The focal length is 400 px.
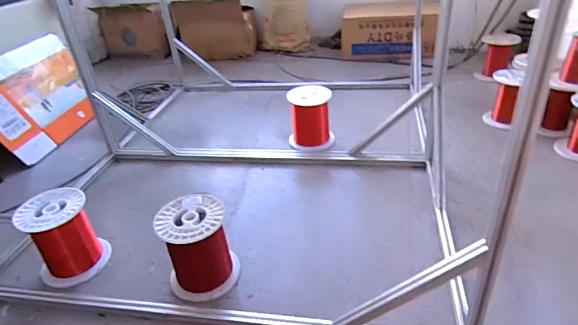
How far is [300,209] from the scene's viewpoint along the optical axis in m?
1.49

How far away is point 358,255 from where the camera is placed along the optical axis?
1.23m

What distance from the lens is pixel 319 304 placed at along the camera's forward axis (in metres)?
1.14

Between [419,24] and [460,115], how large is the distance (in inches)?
22.21

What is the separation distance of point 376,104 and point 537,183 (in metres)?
1.22

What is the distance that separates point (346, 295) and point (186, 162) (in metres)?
0.93

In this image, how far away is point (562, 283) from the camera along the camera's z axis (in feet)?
3.49

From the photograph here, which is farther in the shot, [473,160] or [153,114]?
[153,114]

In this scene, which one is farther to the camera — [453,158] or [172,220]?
[453,158]

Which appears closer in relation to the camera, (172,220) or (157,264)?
(172,220)

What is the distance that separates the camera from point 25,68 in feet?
6.36

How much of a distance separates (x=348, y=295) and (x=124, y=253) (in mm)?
735

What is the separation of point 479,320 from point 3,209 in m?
1.89

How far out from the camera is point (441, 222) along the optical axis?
1.29m

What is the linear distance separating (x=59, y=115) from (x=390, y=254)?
1.77m

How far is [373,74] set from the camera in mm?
2703

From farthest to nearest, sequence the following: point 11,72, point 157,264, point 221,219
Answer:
1. point 11,72
2. point 157,264
3. point 221,219

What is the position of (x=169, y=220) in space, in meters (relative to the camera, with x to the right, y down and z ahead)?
(-0.330, 0.161, 1.097)

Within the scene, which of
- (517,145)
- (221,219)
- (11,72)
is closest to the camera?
(517,145)

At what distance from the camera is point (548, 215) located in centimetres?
131.9

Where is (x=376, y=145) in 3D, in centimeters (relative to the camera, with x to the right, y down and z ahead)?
(36.1, -7.1, 163.6)

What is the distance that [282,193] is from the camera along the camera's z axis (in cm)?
156.9

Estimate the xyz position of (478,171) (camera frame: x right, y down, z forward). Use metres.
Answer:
(0.725, 0.035, 1.523)
